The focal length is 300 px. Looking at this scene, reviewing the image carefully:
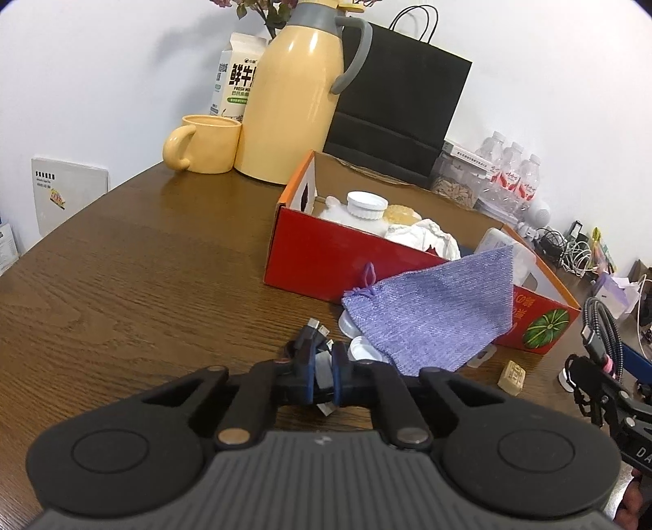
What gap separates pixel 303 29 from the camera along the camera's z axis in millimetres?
334

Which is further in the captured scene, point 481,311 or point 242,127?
point 242,127

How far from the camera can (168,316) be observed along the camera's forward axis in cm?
18.9

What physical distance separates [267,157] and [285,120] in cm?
6.1

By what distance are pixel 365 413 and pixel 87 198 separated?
99.4cm

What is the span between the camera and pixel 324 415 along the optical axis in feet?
0.539

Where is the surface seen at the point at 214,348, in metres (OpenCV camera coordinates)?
(-0.070, 0.048, 0.181)

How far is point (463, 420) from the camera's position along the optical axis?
6.2cm

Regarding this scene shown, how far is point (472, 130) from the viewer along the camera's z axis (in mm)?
607

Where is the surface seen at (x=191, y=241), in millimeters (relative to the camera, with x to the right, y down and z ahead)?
(-125, -30, 269)

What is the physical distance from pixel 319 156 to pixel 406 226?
0.178 meters

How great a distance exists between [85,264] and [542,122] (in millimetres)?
929

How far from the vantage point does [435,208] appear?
0.427 meters

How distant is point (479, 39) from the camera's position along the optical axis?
47.9cm

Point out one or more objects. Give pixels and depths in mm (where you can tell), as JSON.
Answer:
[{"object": "wooden table", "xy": [142, 285], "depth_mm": 204}, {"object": "yellow thermos", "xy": [293, 93], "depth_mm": 374}, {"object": "small tan block", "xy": [513, 376], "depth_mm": 216}, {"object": "purple knit pouch", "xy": [431, 313], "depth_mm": 237}, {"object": "red cardboard box", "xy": [326, 261], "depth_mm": 225}, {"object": "white plug", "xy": [321, 368]}]

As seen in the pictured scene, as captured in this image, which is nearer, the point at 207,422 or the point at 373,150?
the point at 207,422

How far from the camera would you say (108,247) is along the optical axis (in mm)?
224

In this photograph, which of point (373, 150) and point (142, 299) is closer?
point (142, 299)
